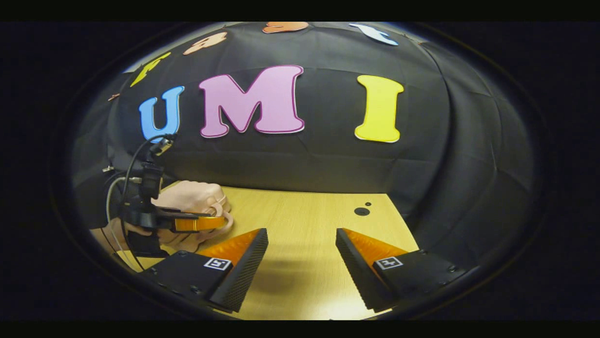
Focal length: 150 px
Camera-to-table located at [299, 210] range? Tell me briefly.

I'd say 495 mm.

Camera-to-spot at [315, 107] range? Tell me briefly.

I'd say 407 mm.

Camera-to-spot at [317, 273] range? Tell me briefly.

I'd say 254 mm.

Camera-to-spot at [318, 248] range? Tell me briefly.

I'd say 337 mm.

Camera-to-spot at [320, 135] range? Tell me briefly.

I'd say 463 mm.

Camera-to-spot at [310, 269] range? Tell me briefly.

I'd say 266 mm.

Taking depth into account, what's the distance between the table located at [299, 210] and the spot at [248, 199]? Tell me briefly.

Roughly 215 mm.

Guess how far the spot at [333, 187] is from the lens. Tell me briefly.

Depth: 589 mm.

